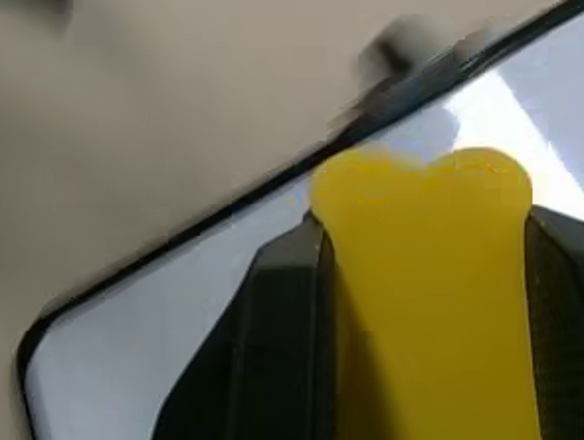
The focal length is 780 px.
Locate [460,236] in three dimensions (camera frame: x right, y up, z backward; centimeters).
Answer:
(2.1, -0.2, -9.5)

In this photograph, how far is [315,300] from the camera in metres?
0.08

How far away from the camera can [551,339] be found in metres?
0.08

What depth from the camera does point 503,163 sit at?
0.10m

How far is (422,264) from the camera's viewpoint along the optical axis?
0.09 m

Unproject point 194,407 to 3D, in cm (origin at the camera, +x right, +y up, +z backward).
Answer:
(-0.8, -1.6, -6.9)

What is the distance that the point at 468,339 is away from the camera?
0.299 feet

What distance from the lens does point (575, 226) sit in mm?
88

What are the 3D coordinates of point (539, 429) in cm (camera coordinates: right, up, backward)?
(2.8, -2.3, -8.7)

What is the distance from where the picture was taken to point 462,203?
0.10 meters

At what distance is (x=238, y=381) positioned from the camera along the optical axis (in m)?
0.07

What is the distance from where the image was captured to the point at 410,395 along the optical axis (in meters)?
0.09
